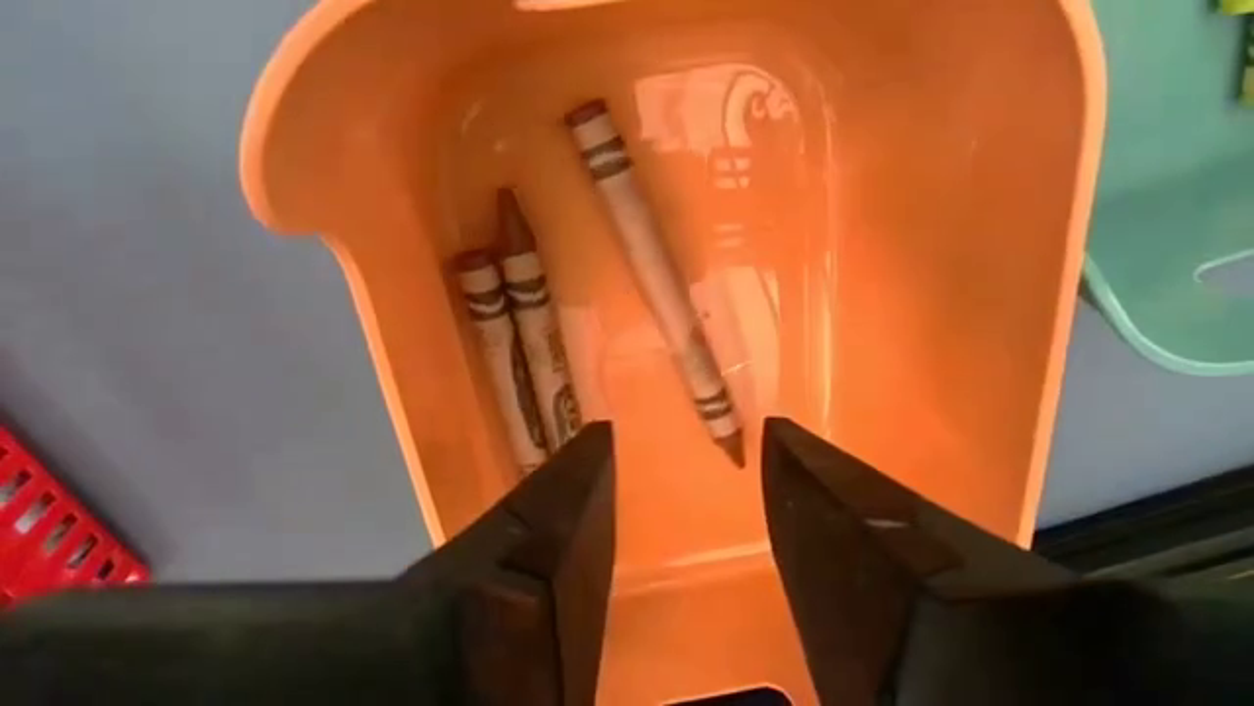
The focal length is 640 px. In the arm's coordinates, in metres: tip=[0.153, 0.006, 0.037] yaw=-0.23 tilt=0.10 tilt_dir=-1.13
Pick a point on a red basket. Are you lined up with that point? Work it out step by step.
Red basket: pixel (63, 552)
Spot straight below the gripper: (662, 360)
Gap right in the image ≈ -0.135 m
Gap up in the image ≈ -0.037 m
Image right, in the arm's axes = (cos(yaw), sin(yaw)) = (cos(-0.23), sin(-0.23)) = (0.974, -0.228)
Image up, in the arm's axes = (-sin(yaw), cos(yaw)) = (0.228, 0.974)
Move = gap right × image right + gap up × image up = -0.135 × (0.974, -0.228) + (-0.037) × (0.228, 0.974) = (-0.140, -0.005) m
Goal = tip + move = (0.153, 0.006) + (-0.140, -0.005) = (0.013, 0.001) m
Distance to move = √((-0.140)² + (-0.005)²) = 0.140 m
Lined up (within 0.02 m)? 0.140 ≥ 0.02, so no
